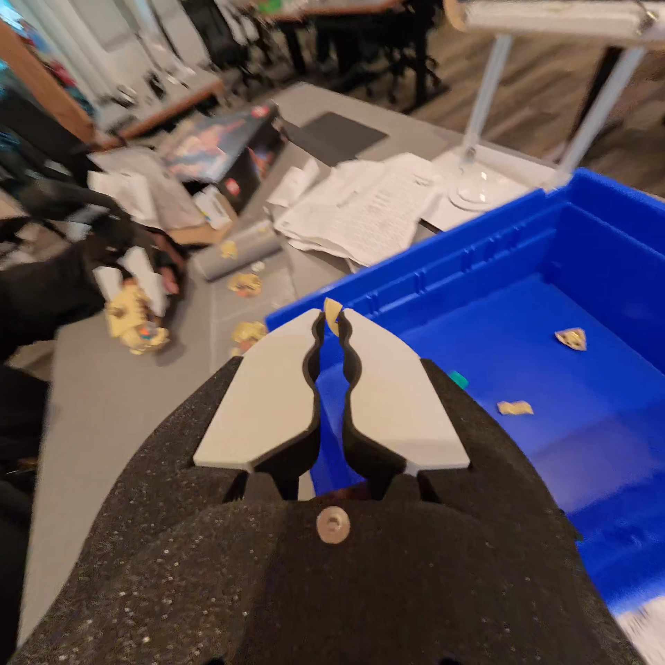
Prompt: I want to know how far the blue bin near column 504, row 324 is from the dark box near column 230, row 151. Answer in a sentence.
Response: Between the blue bin near column 504, row 324 and the dark box near column 230, row 151, the distance is 53.3 cm.

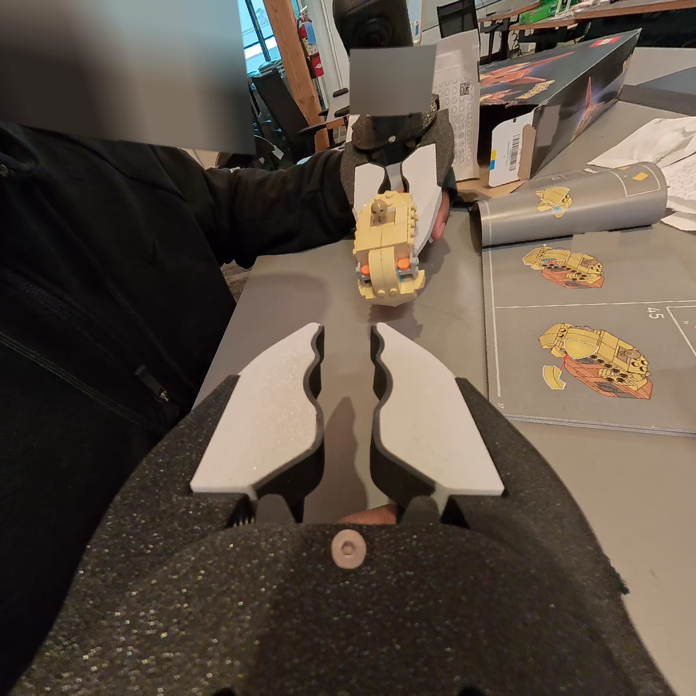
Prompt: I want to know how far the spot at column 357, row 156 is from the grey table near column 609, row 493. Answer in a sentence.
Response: Between the spot at column 357, row 156 and the grey table near column 609, row 493, the distance is 28.7 cm.

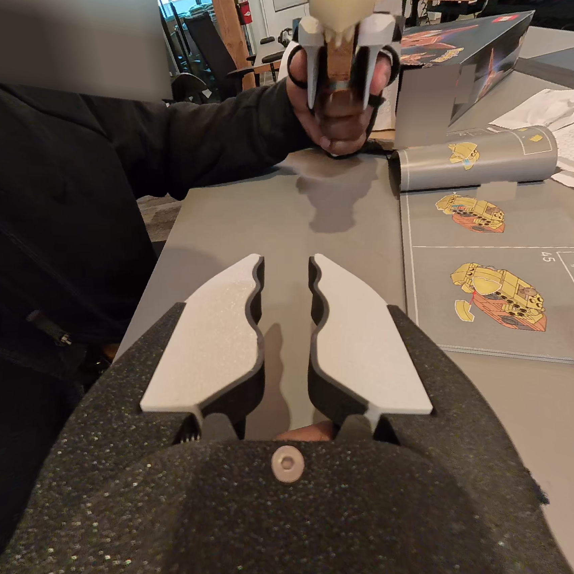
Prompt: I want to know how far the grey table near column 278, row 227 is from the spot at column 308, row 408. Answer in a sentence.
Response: Between the grey table near column 278, row 227 and the spot at column 308, row 408, the distance is 19.2 cm.

